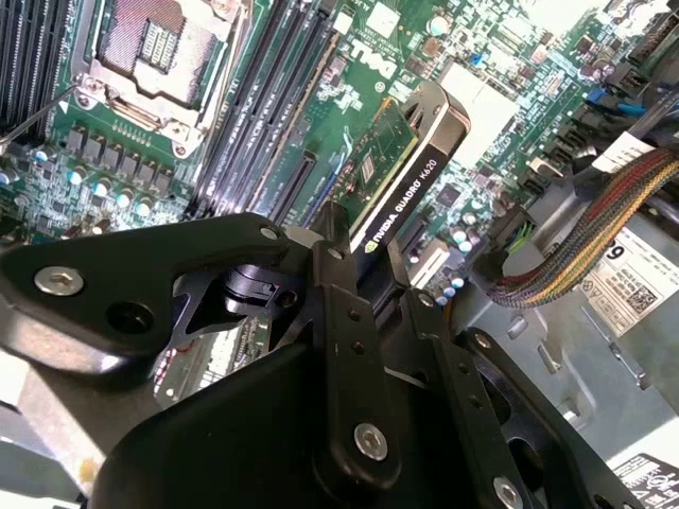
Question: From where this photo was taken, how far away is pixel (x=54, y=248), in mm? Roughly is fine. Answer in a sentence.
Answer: The z-distance from the camera to pixel (x=54, y=248) is 69 mm.

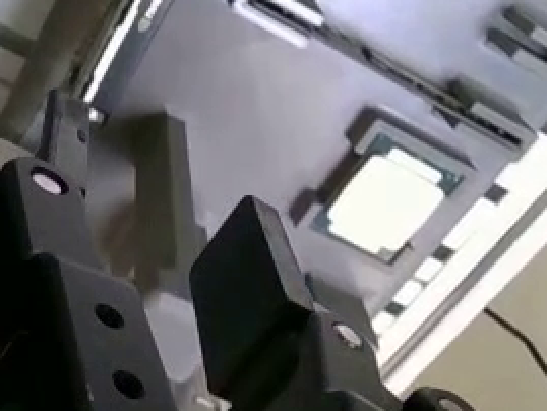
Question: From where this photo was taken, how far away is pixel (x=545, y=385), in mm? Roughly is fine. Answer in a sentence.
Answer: The z-distance from the camera to pixel (x=545, y=385) is 1732 mm.

